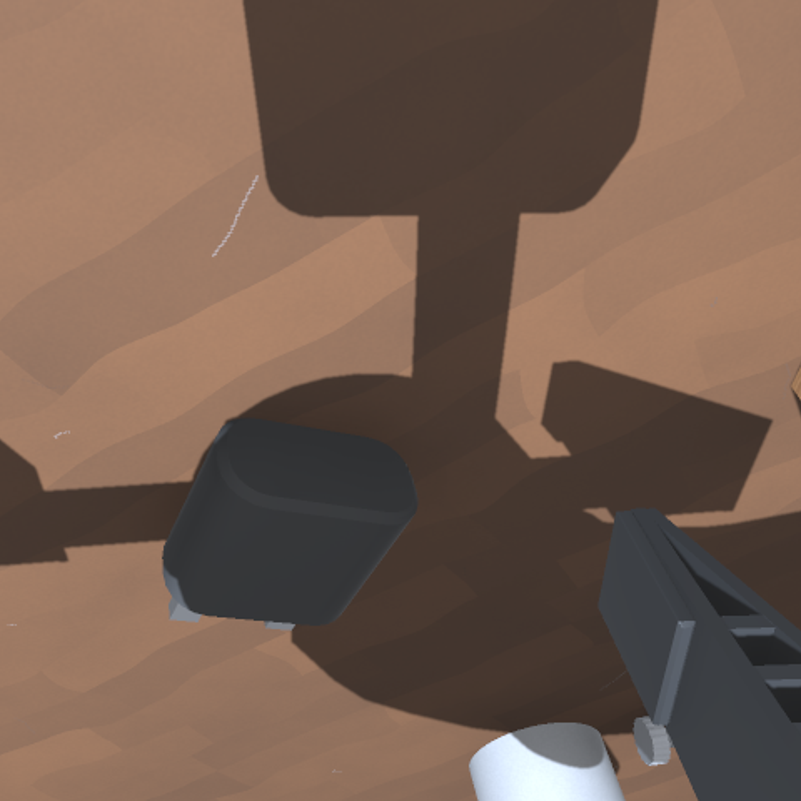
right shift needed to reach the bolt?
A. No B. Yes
B. Yes
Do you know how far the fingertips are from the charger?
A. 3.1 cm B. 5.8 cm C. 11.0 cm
B. 5.8 cm
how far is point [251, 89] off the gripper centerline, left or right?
0.9 cm right
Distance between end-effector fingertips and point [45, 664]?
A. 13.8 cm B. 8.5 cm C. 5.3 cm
A. 13.8 cm
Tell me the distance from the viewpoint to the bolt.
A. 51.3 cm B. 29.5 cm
B. 29.5 cm
